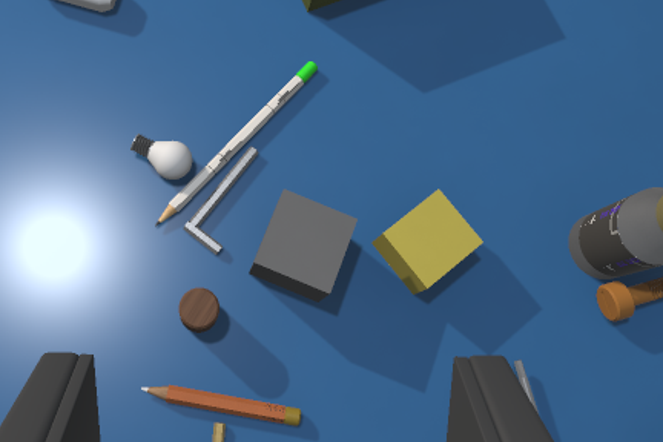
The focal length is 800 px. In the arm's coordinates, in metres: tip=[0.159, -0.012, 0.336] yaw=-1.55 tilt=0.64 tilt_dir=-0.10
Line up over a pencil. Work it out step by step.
Pencil: pixel (226, 404)
Spot straight below the gripper: (219, 394)
Error right in the image ≈ 0.004 m
Error up in the image ≈ -0.005 m
Image right, in the arm's axes = (cos(yaw), sin(yaw)) = (cos(-1.55), sin(-1.55)) = (0.021, -1.000)
Image up, in the arm's axes = (-sin(yaw), cos(yaw)) = (1.000, 0.021)
Move = error right × image right + error up × image up = 0.004 × (0.021, -1.000) + (-0.005) × (1.000, 0.021) = (-0.005, -0.004) m
Goal = tip + move = (0.159, -0.012) + (-0.005, -0.004) = (0.154, -0.016) m
Length of the move = √((-0.005)² + (-0.004)²) = 0.006 m
Lined up to begin with (within 0.02 m)? 0.006 < 0.02, so yes
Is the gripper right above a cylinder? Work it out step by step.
Cylinder: pixel (198, 310)
Spot straight below the gripper: (219, 394)
Error right in the image ≈ -0.013 m
Error up in the image ≈ 0.045 m
Image right, in the arm's axes = (cos(yaw), sin(yaw)) = (cos(-1.55), sin(-1.55)) = (0.021, -1.000)
Image up, in the arm's axes = (-sin(yaw), cos(yaw)) = (1.000, 0.021)
Move = error right × image right + error up × image up = -0.013 × (0.021, -1.000) + 0.045 × (1.000, 0.021) = (0.045, 0.014) m
Goal = tip + move = (0.159, -0.012) + (0.045, 0.014) = (0.204, 0.002) m
Length of the move = √(0.045² + 0.014²) = 0.047 m
Lined up (within 0.02 m)? 0.047 ≥ 0.02, so no
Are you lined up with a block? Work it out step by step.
Block: pixel (303, 246)
Spot straight below the gripper: (219, 394)
Error right in the image ≈ 0.044 m
Error up in the image ≈ 0.080 m
Image right, in the arm's axes = (cos(yaw), sin(yaw)) = (cos(-1.55), sin(-1.55)) = (0.021, -1.000)
Image up, in the arm's axes = (-sin(yaw), cos(yaw)) = (1.000, 0.021)
Move = error right × image right + error up × image up = 0.044 × (0.021, -1.000) + 0.080 × (1.000, 0.021) = (0.081, -0.042) m
Goal = tip + move = (0.159, -0.012) + (0.081, -0.042) = (0.240, -0.054) m
Length of the move = √(0.081² + (-0.042)²) = 0.091 m
Lined up (within 0.02 m)? 0.091 ≥ 0.02, so no
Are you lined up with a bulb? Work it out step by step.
Bulb: pixel (164, 155)
Spot straight below the gripper: (219, 394)
Error right in the image ≈ -0.037 m
Error up in the image ≈ 0.138 m
Image right, in the arm's axes = (cos(yaw), sin(yaw)) = (cos(-1.55), sin(-1.55)) = (0.021, -1.000)
Image up, in the arm's axes = (-sin(yaw), cos(yaw)) = (1.000, 0.021)
Move = error right × image right + error up × image up = -0.037 × (0.021, -1.000) + 0.138 × (1.000, 0.021) = (0.137, 0.040) m
Goal = tip + move = (0.159, -0.012) + (0.137, 0.040) = (0.296, 0.028) m
Length of the move = √(0.137² + 0.040²) = 0.143 m
Lined up (within 0.02 m)? 0.143 ≥ 0.02, so no
